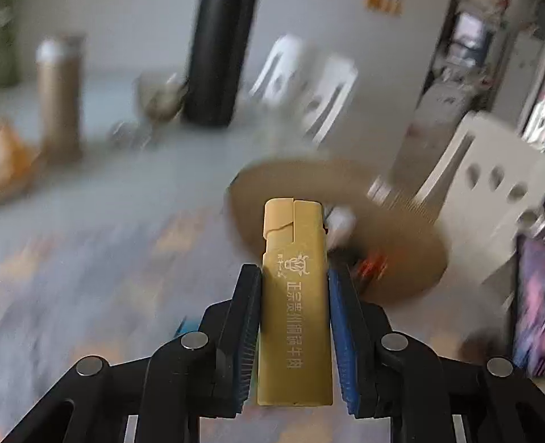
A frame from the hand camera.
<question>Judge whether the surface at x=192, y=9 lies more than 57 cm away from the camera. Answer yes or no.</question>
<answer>Yes.</answer>
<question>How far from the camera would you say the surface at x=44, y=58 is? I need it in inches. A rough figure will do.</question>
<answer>14 in.</answer>
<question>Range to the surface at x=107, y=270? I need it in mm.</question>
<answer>339 mm.</answer>
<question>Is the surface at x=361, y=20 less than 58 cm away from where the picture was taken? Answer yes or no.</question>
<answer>No.</answer>
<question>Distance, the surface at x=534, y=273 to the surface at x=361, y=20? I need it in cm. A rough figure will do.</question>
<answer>126 cm.</answer>
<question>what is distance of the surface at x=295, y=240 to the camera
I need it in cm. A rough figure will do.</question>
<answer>13 cm.</answer>
